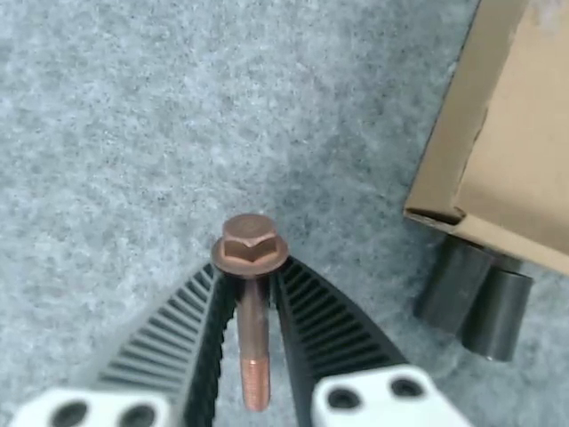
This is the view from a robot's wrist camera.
<question>Tell me how far into the scene the copper bolt at (253, 342) sits, measured from the camera. Use m.</question>
<answer>0.124 m</answer>
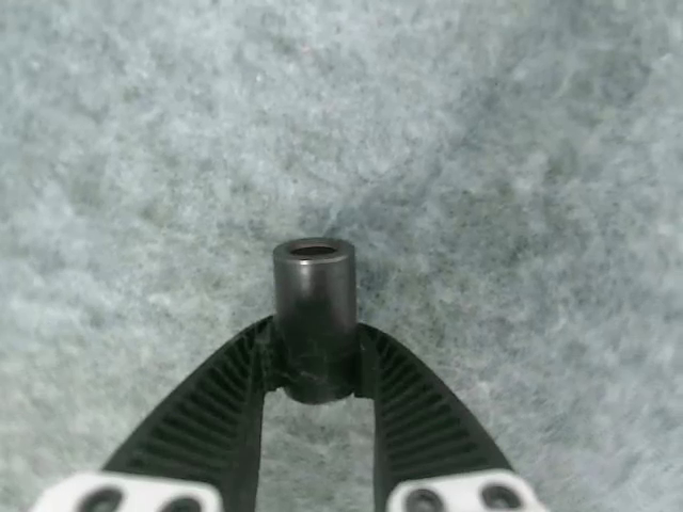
<question>Tell me how far into the scene the point at (129, 30) sits, measured from the camera. Use m.</question>
<answer>0.111 m</answer>
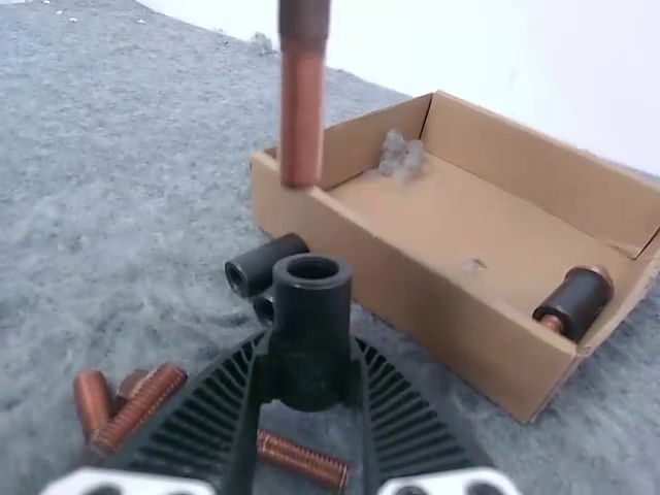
<question>Tell me how far into the scene the spare sleeve at (263, 265) sits, measured from the camera. Use m.</question>
<answer>0.198 m</answer>
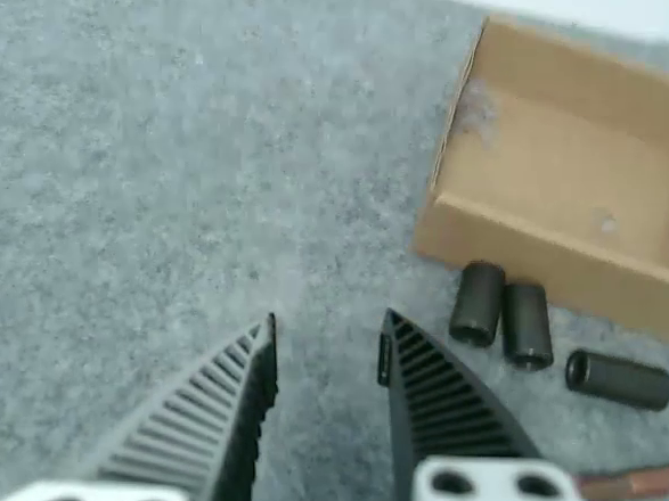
<question>Tell me how far into the scene the sleeves at (505, 312) sits, measured from the camera. Use m.</question>
<answer>0.202 m</answer>
